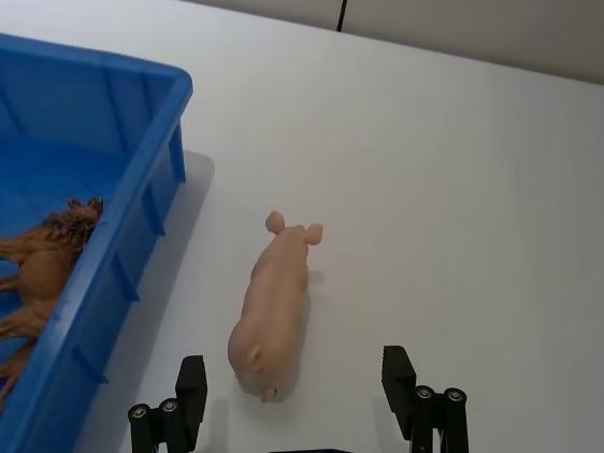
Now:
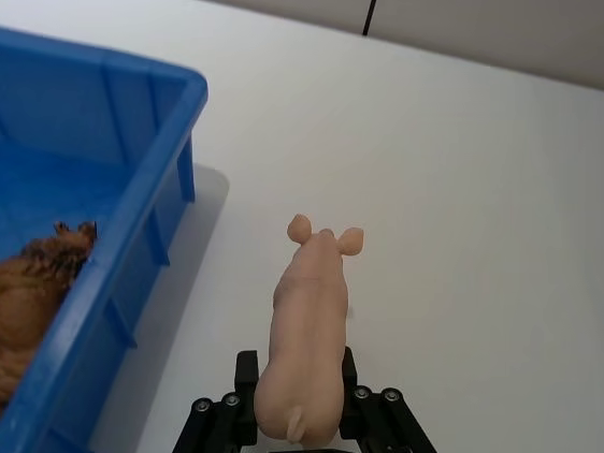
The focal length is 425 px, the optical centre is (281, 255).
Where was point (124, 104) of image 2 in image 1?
[122, 99]
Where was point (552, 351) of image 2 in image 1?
[490, 300]
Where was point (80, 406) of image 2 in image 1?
[96, 339]
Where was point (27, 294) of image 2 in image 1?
[49, 255]
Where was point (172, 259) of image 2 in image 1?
[167, 230]
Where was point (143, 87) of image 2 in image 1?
[138, 84]
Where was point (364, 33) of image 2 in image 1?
[339, 29]
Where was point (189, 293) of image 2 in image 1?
[182, 258]
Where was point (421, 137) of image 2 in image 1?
[387, 123]
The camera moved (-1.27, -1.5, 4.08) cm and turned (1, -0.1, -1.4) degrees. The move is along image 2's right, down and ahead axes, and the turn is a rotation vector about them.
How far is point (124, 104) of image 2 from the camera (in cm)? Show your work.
Same point in image 1: (122, 99)
Lens distortion: small
With the camera's turn undone = (122, 99) rotated by (-1, 0.1, 1.4) degrees = (128, 104)
Disparity in x = 128 − 124 = 4 px, too small to triangulate
Estimated depth ≈ 22.2 cm
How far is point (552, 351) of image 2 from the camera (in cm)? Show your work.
Same point in image 1: (490, 300)
Lens distortion: small
With the camera's turn undone = (490, 300) rotated by (-1, 0.1, 1.4) degrees = (490, 313)
Disparity in x = 490 − 552 = -62 px
Pixels from centre = 490 − 281 = 209 px
Depth = (focal length × move right − pixels from centre × move ahead) / disparity = (425 × (-1.27) − 209 × 4.08) / (-62) = (-539.75 − 852.72) / (-62) = -1392.47 / (-62) = 22.5 cm
